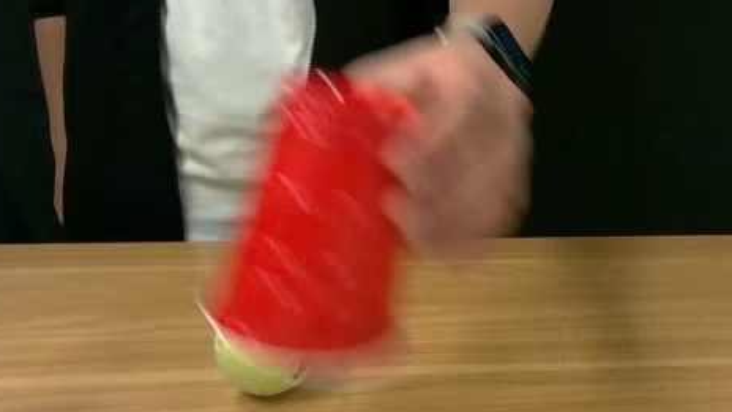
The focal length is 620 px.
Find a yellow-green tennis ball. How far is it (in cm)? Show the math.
Pixel: (262, 378)
Endpoints: (217, 359), (290, 388)
Apparent size = sqrt((290 - 217)**2 + (388 - 359)**2) = 79 px
Real size ~ 5.0 cm
Distance = focal length * real size / apparent size = 620 * 5.0 / 79 = 39.2 cm
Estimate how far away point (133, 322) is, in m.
0.486
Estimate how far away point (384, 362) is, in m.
0.436
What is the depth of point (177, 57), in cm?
59.1
